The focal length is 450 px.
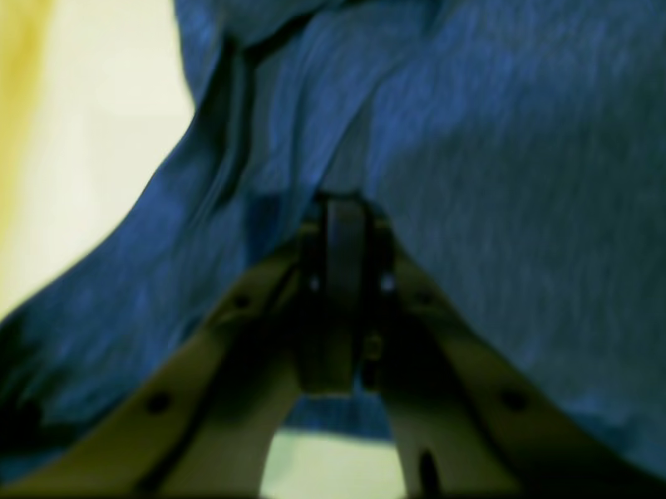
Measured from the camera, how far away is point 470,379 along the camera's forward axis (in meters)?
0.068

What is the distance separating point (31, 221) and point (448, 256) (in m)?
0.133

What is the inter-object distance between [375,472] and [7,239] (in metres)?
0.142

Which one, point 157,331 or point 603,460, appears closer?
point 603,460

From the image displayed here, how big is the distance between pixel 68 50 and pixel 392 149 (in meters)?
0.110

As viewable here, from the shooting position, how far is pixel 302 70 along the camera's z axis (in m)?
0.141

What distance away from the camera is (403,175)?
0.140 metres

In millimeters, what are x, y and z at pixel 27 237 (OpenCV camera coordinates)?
(-98, -4, 145)

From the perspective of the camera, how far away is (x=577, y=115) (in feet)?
0.455

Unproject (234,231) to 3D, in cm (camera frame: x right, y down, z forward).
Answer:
(-3.1, -0.5, 14.1)

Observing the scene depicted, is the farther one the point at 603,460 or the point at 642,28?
the point at 642,28

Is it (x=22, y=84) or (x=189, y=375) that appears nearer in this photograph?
(x=189, y=375)

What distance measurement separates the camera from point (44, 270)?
14.5 centimetres

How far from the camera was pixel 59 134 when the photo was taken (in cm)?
14.7

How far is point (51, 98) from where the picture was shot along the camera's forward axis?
0.483 ft

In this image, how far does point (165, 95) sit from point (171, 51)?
0.048 feet

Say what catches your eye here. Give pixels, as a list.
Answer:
- shirt [585, 171]

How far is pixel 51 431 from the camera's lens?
0.138 m
